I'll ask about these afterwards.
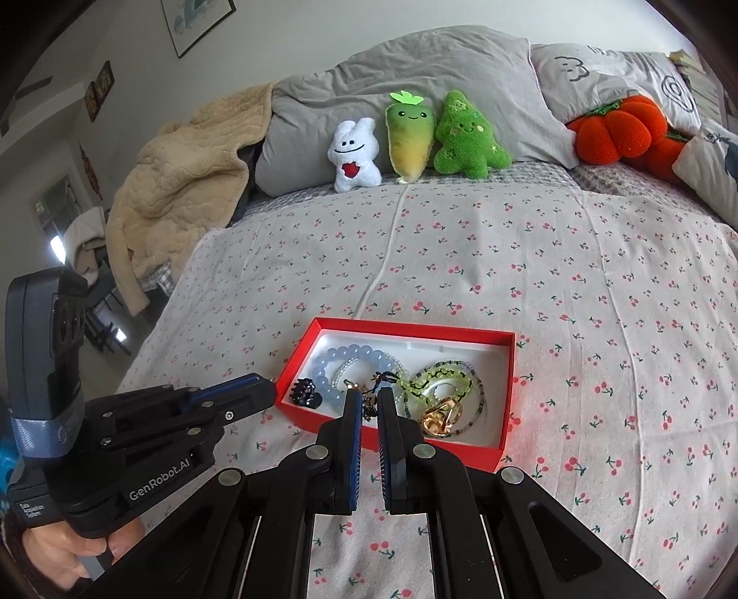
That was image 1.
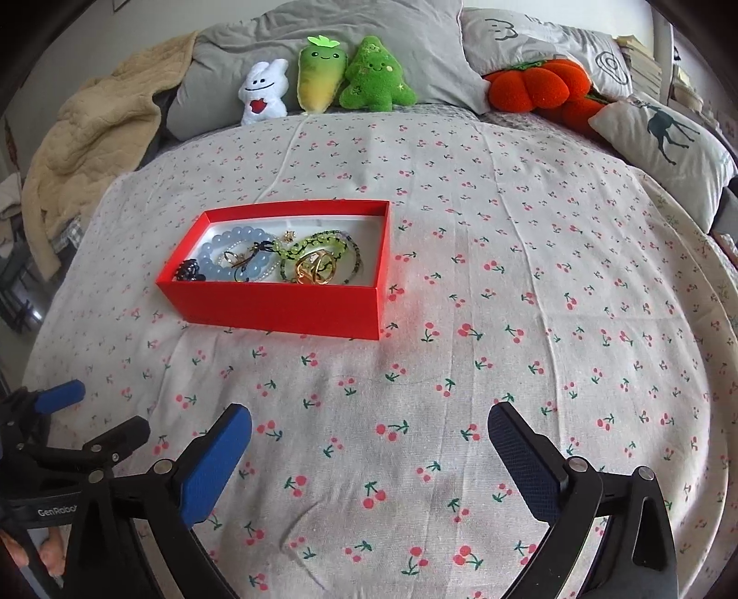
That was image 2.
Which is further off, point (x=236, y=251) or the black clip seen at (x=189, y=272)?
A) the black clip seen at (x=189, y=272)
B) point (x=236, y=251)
B
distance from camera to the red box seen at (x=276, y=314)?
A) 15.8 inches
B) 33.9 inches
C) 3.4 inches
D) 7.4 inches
D
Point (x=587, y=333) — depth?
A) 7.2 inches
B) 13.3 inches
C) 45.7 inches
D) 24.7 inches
A
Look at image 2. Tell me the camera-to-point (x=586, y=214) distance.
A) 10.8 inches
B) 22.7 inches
A
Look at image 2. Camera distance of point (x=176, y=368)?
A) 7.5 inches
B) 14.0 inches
A
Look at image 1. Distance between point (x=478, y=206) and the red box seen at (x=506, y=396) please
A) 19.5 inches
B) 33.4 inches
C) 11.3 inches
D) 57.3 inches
C
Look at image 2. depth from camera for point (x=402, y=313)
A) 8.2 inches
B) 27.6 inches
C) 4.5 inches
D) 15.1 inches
A
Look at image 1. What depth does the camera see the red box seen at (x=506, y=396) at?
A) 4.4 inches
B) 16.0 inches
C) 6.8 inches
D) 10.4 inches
C
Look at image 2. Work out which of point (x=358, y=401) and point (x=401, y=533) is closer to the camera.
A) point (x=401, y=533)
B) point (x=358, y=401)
A
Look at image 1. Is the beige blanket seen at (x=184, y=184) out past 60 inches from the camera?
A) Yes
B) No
B
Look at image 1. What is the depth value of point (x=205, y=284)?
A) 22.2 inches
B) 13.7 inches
A
